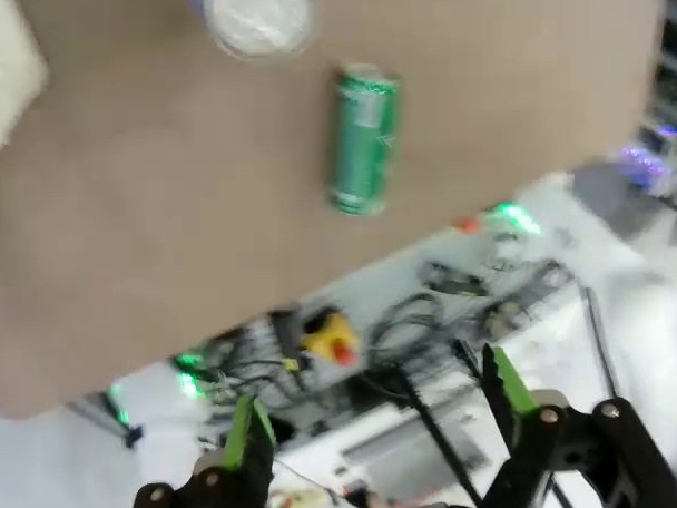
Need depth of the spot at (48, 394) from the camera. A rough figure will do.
44 cm.
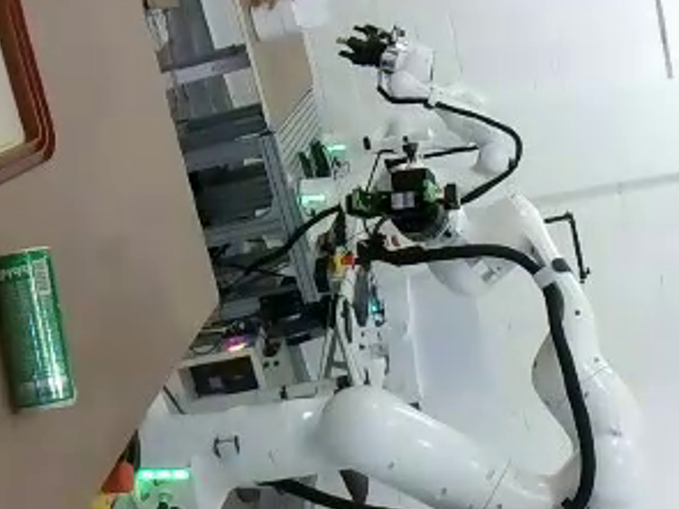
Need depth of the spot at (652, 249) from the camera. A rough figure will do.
415 cm.
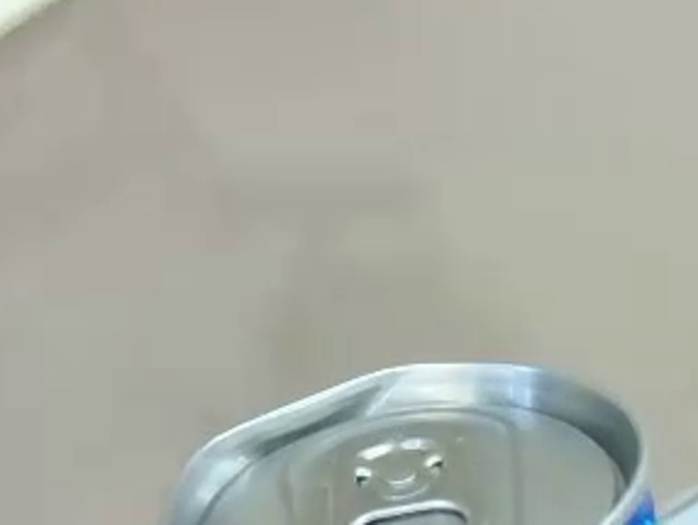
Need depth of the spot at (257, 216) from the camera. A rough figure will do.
39 cm.
